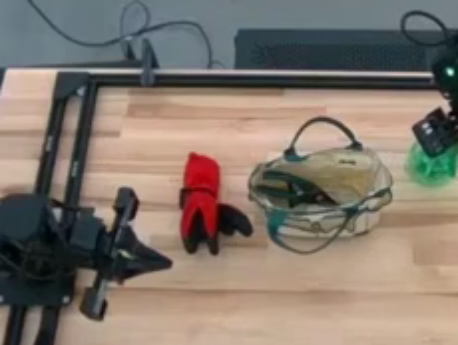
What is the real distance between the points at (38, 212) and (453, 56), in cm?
55.6
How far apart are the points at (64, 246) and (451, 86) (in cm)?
57.2
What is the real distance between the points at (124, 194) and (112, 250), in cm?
7.8
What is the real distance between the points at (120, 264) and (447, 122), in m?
0.502
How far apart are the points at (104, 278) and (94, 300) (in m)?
0.044
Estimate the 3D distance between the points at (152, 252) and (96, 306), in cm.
10.0
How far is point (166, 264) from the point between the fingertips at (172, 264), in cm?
0.9
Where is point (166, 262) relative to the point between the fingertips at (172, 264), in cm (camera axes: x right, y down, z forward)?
-0.9, -0.2, 0.4
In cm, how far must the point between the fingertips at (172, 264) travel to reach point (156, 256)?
2.4
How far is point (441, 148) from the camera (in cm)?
90.7
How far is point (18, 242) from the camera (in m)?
0.798
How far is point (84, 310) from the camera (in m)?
0.814
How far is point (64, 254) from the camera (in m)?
0.843
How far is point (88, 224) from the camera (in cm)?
80.6
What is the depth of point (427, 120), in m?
0.907
